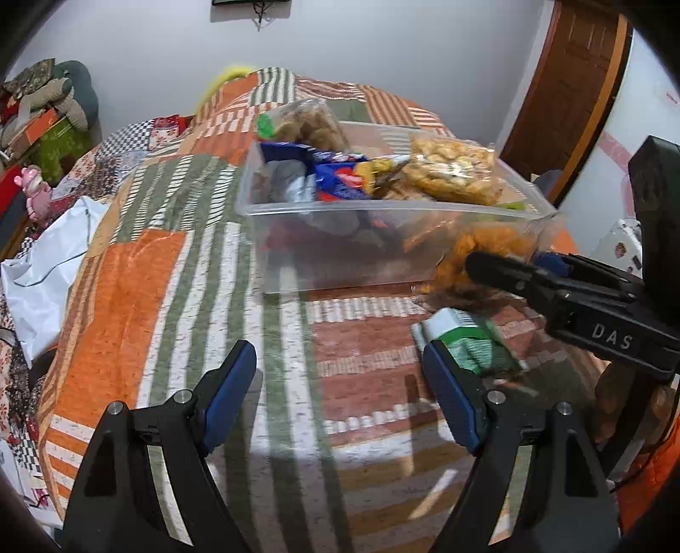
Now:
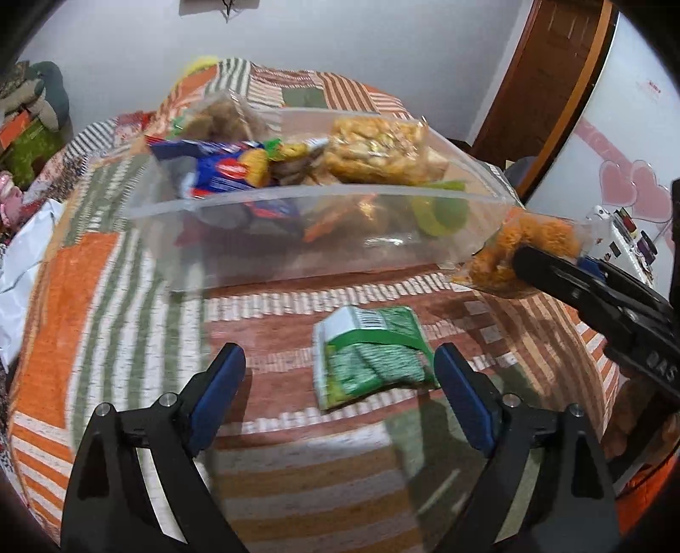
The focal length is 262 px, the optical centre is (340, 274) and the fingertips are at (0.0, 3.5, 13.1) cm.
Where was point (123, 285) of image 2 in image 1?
[200, 285]
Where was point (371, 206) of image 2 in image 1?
[454, 222]
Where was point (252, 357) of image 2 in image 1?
[358, 357]
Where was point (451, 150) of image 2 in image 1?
[505, 171]
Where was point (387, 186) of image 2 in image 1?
[470, 205]
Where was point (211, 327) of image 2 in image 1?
[315, 329]
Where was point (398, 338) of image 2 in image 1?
[489, 334]
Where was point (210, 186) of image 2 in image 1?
[334, 191]
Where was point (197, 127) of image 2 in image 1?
[287, 133]
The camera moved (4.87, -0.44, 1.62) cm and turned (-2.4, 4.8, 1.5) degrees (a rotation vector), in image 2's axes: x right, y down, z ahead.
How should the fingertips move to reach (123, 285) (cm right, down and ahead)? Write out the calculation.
In image 1: (200, 285)
Lens distortion: too large to triangulate
Depth ≈ 15.0 cm
Right of the camera ≈ -16.7 cm
Down from the camera ≈ 0.8 cm
Offset = (right, down, depth) - fingertips = (-16.7, 0.8, 15.0) - (0.0, 3.5, 13.1) = (-16.7, -2.7, 1.9) cm
If I closed now, would that point be between the fingertips? no
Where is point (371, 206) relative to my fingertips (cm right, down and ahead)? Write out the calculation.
In image 1: (454, 222)
Lens distortion: too large to triangulate
Depth ≈ 13.6 cm
Right of the camera = (x - centre x) * depth / focal length = (371 - 340) * 13.6 / 262 = 1.6 cm
Down from the camera = (y - centre y) * depth / focal length = (206 - 274) * 13.6 / 262 = -3.5 cm
Offset = (right, down, depth) - fingertips = (1.6, -3.5, 13.6) - (0.0, 3.5, 13.1) = (1.6, -7.0, 0.5) cm
If I closed now, would that point be between the fingertips? no
